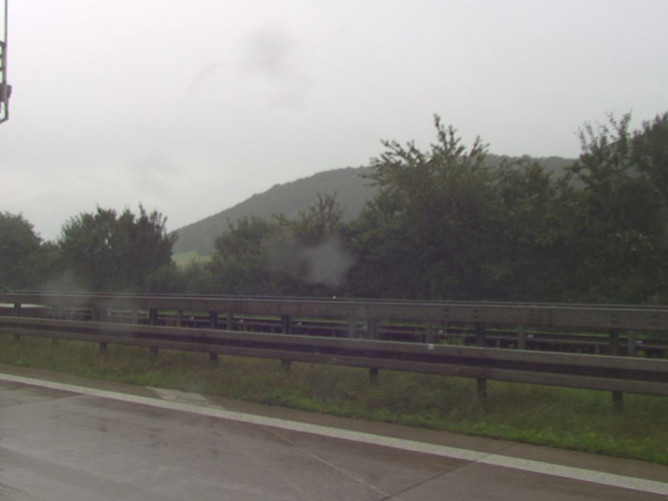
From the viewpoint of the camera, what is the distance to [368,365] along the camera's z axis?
813cm

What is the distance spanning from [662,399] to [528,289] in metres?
26.4

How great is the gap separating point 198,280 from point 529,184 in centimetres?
2010

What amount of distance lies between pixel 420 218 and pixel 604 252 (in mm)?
10000

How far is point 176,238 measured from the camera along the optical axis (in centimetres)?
4836

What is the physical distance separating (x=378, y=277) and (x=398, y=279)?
1.28m

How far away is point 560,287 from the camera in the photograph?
3257cm

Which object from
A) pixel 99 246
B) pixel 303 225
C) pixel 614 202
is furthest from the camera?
pixel 99 246

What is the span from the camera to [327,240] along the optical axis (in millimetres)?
38757

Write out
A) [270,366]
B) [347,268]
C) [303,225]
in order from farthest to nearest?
[303,225] > [347,268] > [270,366]

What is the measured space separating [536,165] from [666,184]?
20.6 ft

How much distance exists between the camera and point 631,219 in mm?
30245

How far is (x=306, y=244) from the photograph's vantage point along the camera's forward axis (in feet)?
131

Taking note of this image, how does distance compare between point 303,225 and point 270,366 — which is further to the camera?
point 303,225

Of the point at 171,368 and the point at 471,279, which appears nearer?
the point at 171,368

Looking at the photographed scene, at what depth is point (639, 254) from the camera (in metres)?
30.7

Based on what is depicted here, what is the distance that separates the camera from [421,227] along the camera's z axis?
3563cm

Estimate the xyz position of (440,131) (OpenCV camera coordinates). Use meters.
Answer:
(4.62, -5.13, 33.03)

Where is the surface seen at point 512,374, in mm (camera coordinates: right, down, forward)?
(1703, 1163, 7197)

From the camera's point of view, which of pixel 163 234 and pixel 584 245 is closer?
pixel 584 245

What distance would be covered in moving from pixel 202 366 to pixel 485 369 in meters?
4.33

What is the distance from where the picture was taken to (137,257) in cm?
4767

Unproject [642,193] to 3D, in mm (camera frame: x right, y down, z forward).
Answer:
(11822, -2132, 29604)
